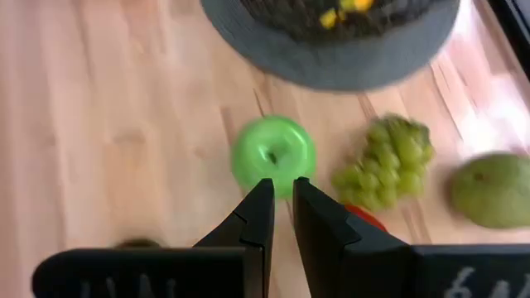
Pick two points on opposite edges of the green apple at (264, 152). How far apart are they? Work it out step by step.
Real span ≈ 7.5 cm
Edge pixels: (233, 145), (314, 165)
Span in the image = √((314 − 233)² + (165 − 145)²) = 83 px
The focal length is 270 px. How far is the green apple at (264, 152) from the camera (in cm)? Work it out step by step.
Depth = focal length × real span ÷ span in the image = 270 × 7.5 ÷ 83 = 24.4 cm
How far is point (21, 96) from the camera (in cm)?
29.3
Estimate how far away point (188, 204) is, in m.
0.281
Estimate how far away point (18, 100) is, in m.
0.292
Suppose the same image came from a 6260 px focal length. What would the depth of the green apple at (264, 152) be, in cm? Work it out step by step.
Depth = focal length × real span ÷ span in the image = 6260 × 7.5 ÷ 83 = 565.7 cm
